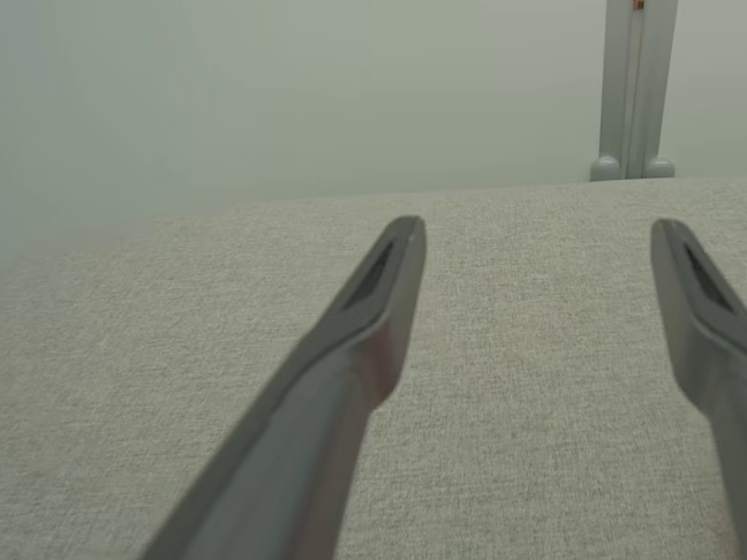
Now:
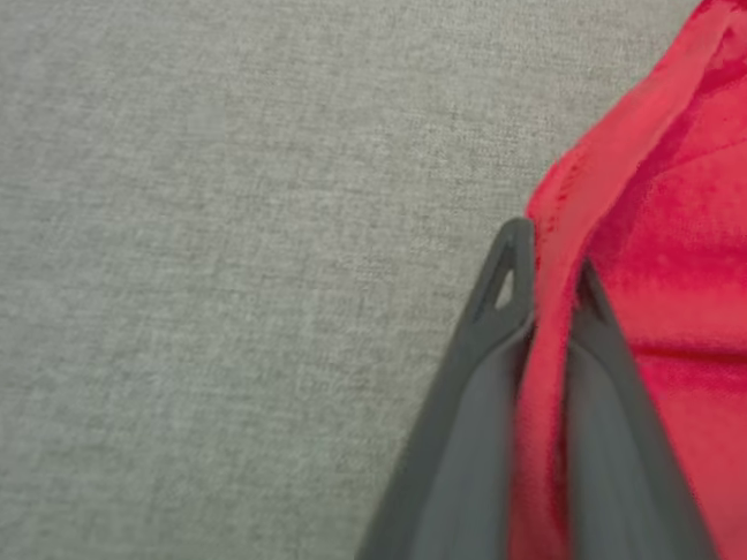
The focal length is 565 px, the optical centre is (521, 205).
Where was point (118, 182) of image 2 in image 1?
out of view
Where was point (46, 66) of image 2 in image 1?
out of view
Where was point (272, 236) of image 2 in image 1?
out of view
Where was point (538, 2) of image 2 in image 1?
[478, 421]
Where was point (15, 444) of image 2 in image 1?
out of view
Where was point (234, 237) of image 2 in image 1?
out of view
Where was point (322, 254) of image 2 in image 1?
out of view
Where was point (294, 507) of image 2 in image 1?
out of view
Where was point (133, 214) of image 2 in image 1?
out of view
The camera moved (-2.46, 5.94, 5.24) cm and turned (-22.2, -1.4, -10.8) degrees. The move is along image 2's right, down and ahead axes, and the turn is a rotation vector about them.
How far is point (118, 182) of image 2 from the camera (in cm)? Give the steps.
Match in image 1: out of view, so can't triangulate
Depth by eye ≈ 13.6 cm
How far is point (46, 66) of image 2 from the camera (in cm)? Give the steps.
Match in image 1: out of view, so can't triangulate
Depth by eye ≈ 15.5 cm
